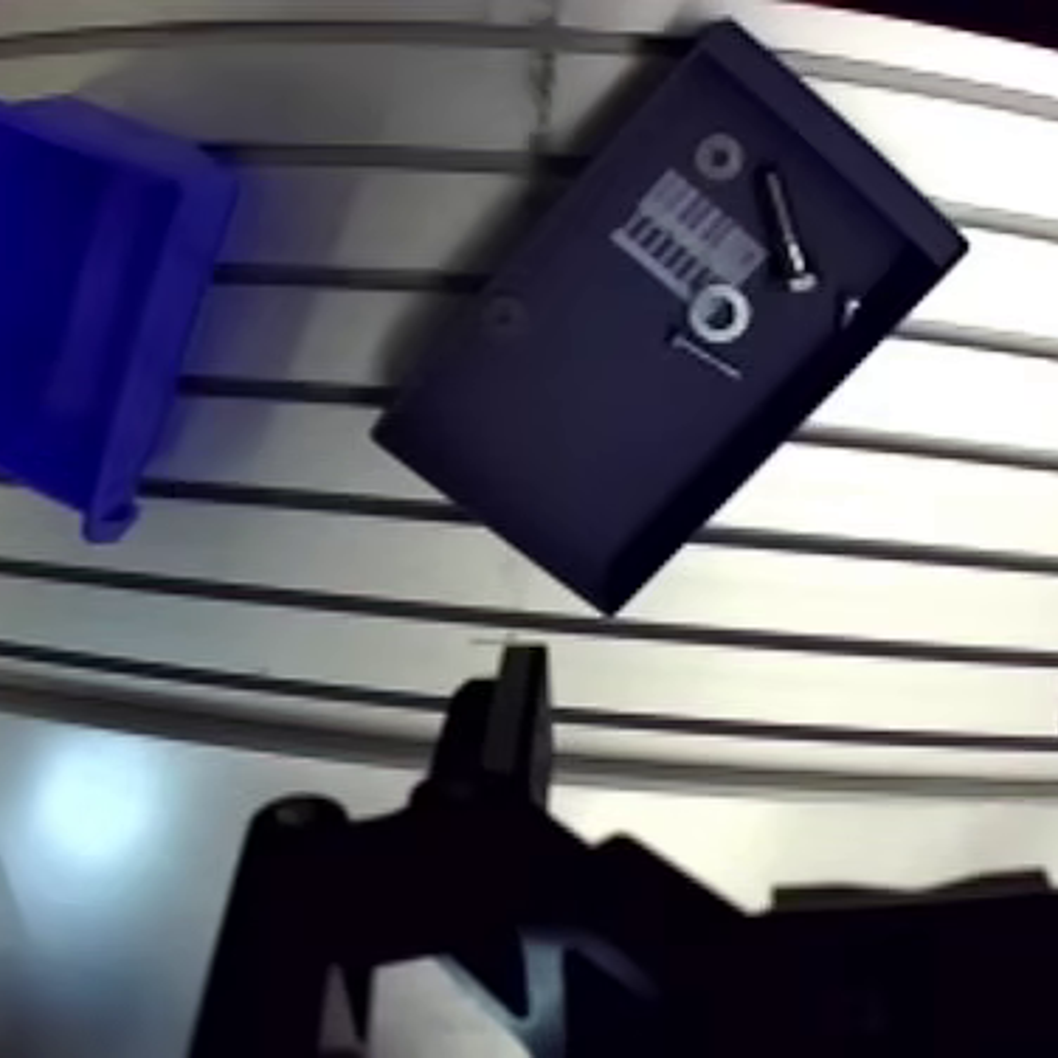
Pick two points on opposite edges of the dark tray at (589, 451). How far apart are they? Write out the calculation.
True size ≈ 12.6 cm
Edge pixels: (544, 220), (784, 437)
Apparent size = √((784 - 544)² + (437 - 220)²) = 324 px
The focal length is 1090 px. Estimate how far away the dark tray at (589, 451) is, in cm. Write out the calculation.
Distance from the camera = focal length · true size / apparent size = 1090 · 12.6 / 324 = 42.4 cm
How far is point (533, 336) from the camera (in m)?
0.42
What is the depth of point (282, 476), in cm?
45.3
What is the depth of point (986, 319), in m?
0.42
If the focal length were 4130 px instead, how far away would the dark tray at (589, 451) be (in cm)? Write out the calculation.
Distance from the camera = focal length · true size / apparent size = 4130 · 12.6 / 324 = 160.6 cm
